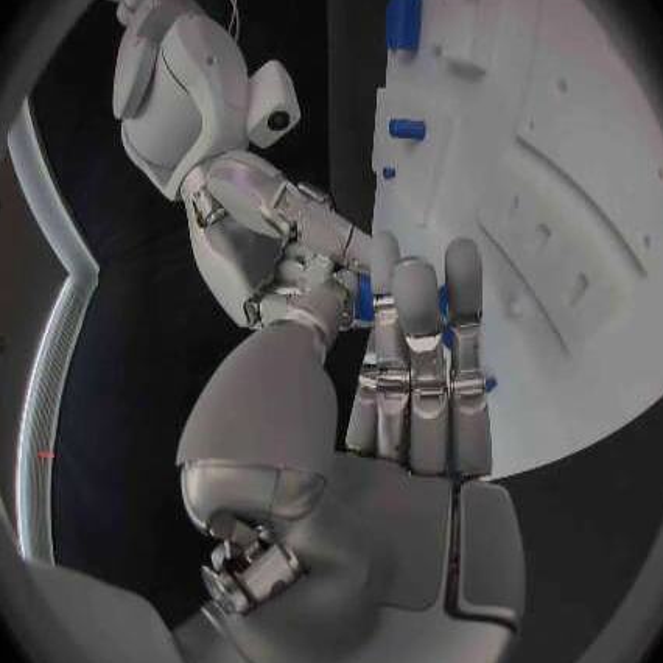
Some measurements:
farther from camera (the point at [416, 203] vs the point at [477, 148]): The point at [416, 203]
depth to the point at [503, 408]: 16.0 centimetres
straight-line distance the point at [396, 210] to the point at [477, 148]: 16.1 centimetres
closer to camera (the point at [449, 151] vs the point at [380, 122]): The point at [449, 151]
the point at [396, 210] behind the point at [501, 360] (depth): 12.5 centimetres
